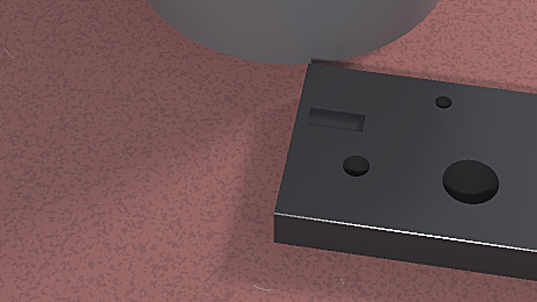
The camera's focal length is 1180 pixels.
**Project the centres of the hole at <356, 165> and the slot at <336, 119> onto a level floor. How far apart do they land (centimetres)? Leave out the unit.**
3.3

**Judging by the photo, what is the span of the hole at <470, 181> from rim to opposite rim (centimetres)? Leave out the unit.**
2.9

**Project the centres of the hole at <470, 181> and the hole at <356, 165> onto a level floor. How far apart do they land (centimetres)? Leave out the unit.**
5.9

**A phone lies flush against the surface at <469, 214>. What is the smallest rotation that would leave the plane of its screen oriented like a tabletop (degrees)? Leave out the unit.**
0

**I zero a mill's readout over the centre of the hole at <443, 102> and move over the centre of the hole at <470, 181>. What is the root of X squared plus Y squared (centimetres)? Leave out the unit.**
5.5

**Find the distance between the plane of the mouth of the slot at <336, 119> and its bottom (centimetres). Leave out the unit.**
0.3

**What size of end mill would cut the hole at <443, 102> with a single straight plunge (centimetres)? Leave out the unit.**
0.9

